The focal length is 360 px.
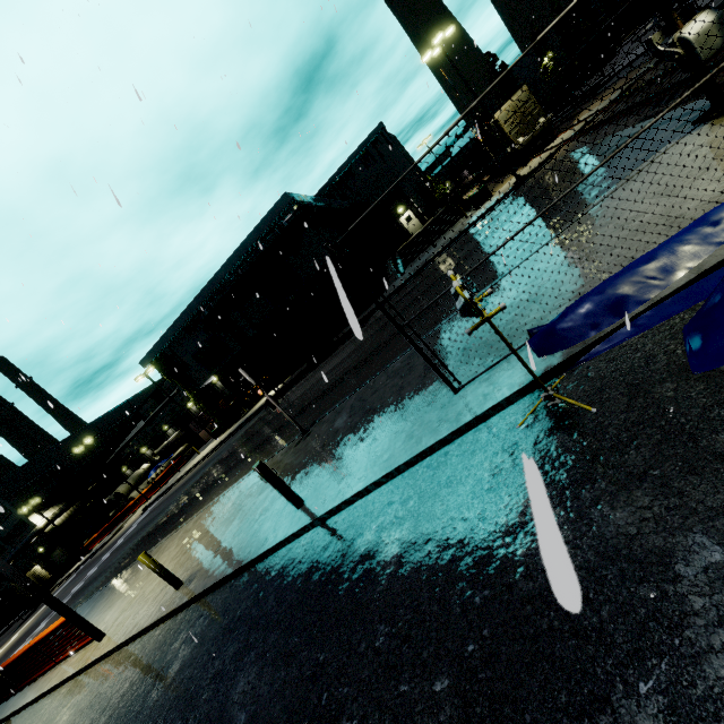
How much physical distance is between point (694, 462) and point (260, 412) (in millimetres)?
29321

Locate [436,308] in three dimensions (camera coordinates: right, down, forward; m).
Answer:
(2.65, -1.92, 12.94)

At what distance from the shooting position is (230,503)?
11.4 m

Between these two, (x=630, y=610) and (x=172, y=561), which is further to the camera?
(x=172, y=561)

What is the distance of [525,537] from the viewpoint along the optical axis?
3137mm

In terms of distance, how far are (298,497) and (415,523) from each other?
10.7 ft

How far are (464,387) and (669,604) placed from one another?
12.6 feet

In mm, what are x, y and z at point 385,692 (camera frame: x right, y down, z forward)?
(190, 2714, 2969)

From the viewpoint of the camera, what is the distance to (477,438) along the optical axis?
188 inches

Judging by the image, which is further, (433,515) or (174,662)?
(174,662)

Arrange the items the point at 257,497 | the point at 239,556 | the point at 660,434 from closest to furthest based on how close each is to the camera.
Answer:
the point at 660,434 < the point at 239,556 < the point at 257,497

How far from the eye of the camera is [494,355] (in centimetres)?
561

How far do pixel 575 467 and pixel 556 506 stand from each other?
0.42 metres

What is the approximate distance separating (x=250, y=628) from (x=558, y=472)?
4.79 m

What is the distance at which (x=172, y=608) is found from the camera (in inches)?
307

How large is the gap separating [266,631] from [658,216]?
830 centimetres

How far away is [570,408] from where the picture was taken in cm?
395

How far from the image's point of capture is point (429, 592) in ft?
11.2

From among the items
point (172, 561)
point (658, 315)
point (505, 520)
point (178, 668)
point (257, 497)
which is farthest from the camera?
point (172, 561)

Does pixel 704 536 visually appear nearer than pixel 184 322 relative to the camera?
Yes

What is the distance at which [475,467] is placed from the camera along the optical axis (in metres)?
4.34

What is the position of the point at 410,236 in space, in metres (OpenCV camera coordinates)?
(5.45, -14.18, 41.06)

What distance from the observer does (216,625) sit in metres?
6.05
